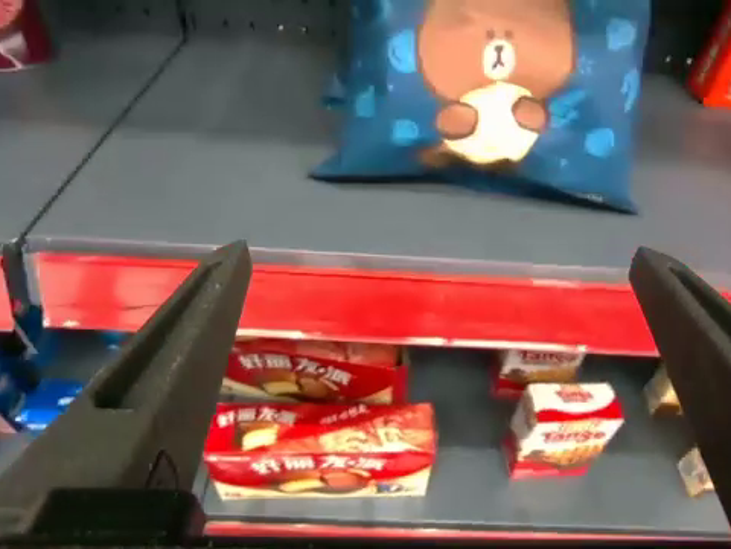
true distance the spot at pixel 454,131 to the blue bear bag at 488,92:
3 cm.
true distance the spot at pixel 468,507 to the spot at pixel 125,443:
59 cm.
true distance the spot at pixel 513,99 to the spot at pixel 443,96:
4 cm.
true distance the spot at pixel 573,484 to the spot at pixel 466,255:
47 cm.
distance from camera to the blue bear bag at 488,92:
26 cm.
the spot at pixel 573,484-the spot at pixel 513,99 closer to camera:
The spot at pixel 513,99.
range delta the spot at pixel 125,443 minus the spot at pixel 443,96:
-19 cm.
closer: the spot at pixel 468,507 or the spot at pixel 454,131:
The spot at pixel 454,131.
